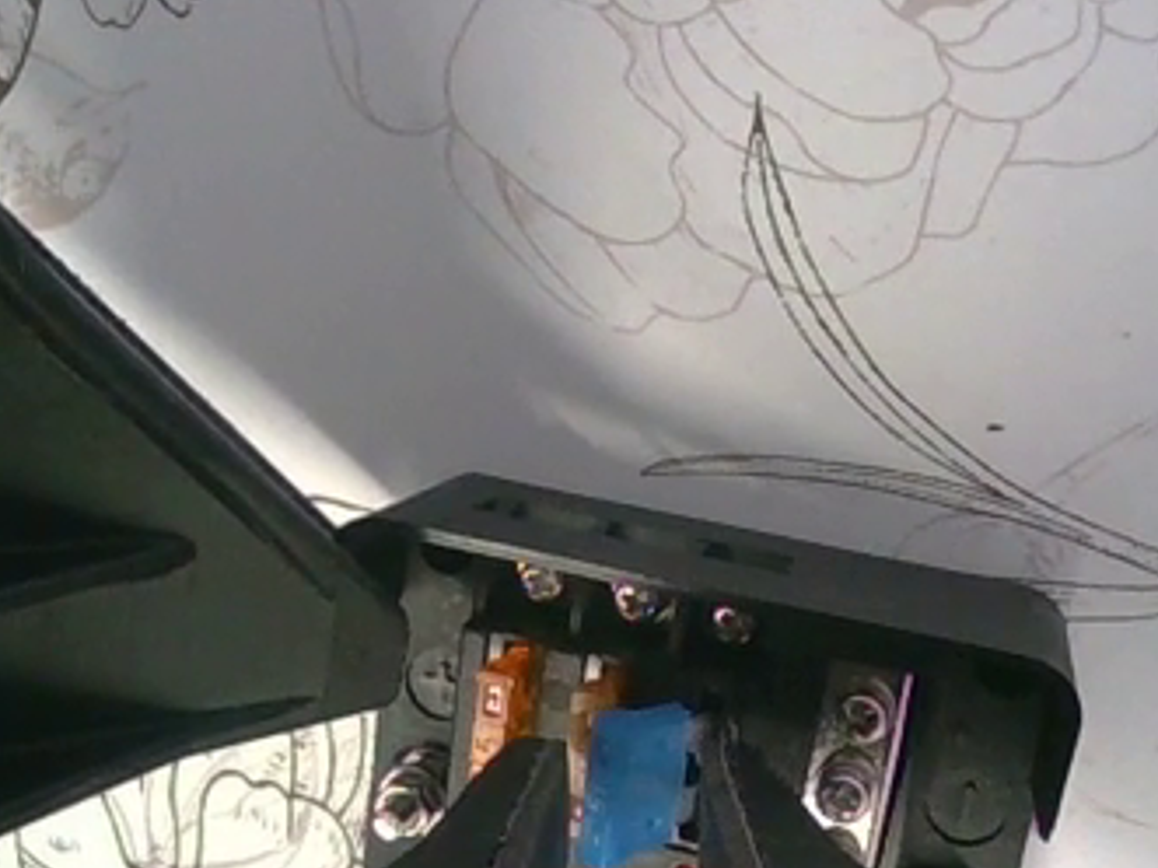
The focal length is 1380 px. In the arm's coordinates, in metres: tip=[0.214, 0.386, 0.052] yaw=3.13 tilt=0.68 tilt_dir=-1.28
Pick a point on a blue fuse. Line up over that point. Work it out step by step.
Blue fuse: pixel (634, 757)
Going straight down, the gripper lands at: (623, 742)
Offset right in the image: about 0.001 m
Offset up in the image: about -0.002 m
Image right, in the arm's axes = (cos(yaw), sin(yaw)) = (cos(3.13), sin(3.13)) = (-1.000, 0.012)
Image up, in the arm's axes = (-sin(yaw), cos(yaw)) = (-0.012, -1.000)
Move = offset right * image right + offset up * image up = 0.001 * (-1.000, 0.012) + (-0.002) * (-0.012, -1.000) = (-0.001, 0.002) m
Target = tip + move = (0.214, 0.386) + (-0.001, 0.002) = (0.213, 0.388) m
Length of the move = sqrt((-0.001)^2 + 0.002^2) = 0.002 m
Lined up to begin with (within 0.02 m)? 0.002 < 0.02, so yes
